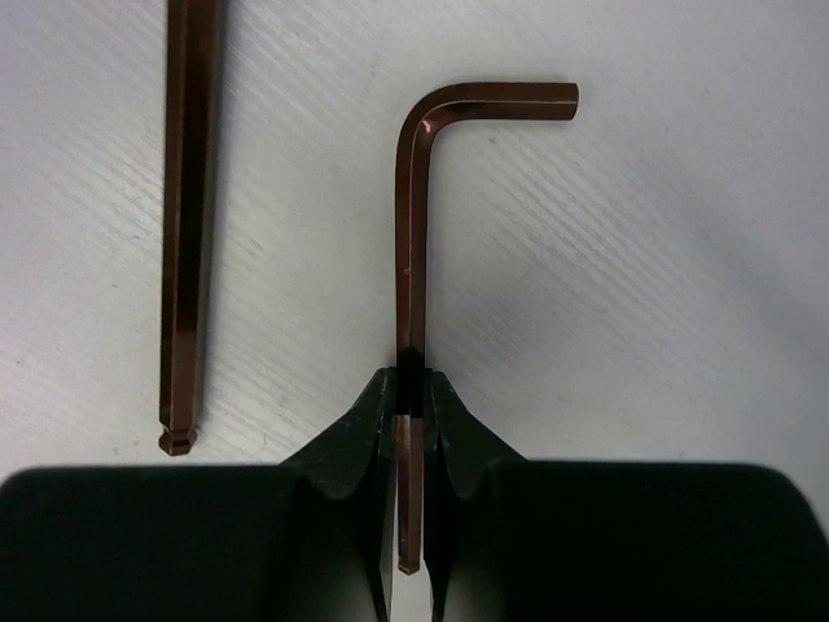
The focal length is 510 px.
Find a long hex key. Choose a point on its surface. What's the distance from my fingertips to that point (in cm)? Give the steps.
Where the fingertips would meet: at (410, 380), depth ≈ 14.9 cm
Long hex key: at (185, 220), depth ≈ 12.5 cm
Ahead = object depth − fingertip depth = 12.5 − 14.9 = -2.4 cm
Right of the fingertips ≈ -5.5 cm
Down from the fingertips ≈ -4.2 cm
Straight-line distance = √(ahead² + right² + down²) = √((-2.4)² + (-5.5)² + (-4.2)²) = 7.3 cm
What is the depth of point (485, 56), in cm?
11.3
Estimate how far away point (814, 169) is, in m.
0.12
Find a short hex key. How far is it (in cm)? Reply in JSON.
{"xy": [415, 195], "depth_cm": 12.5}
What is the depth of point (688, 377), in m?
0.15
